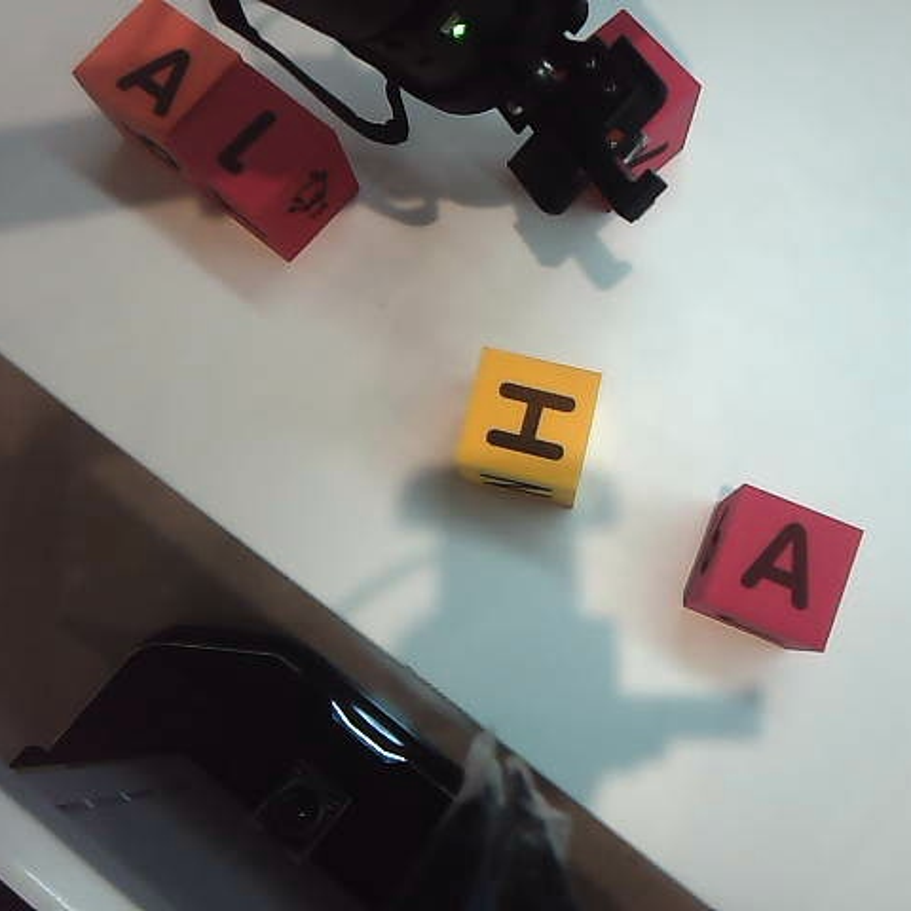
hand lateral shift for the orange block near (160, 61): Left 0.182m
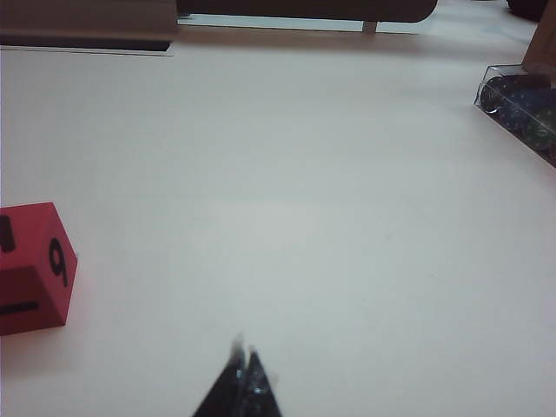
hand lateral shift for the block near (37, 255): Left 0.117m
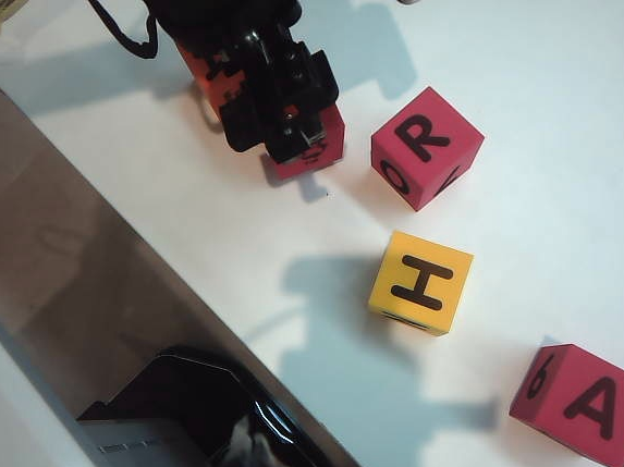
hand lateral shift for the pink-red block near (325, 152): Right 0.022m
